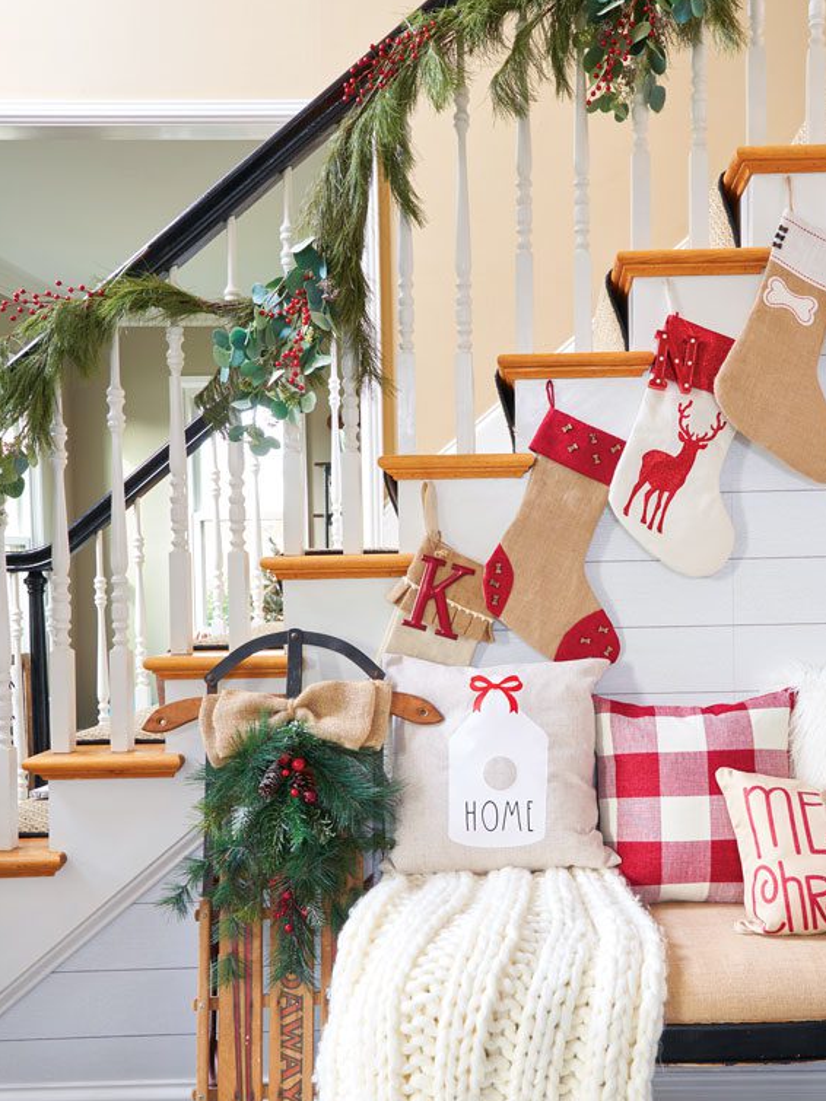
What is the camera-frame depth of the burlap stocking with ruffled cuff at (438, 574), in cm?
216.6
